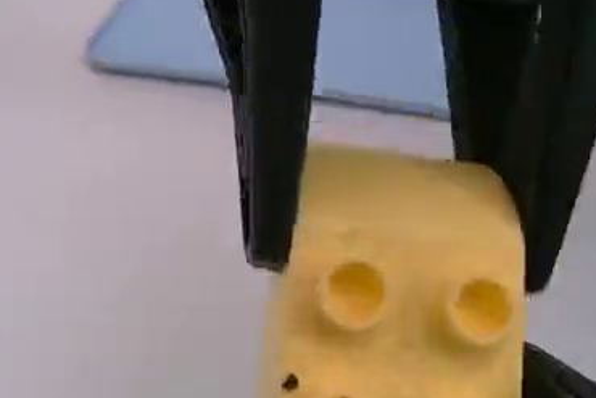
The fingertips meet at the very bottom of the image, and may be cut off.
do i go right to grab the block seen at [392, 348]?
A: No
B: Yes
B
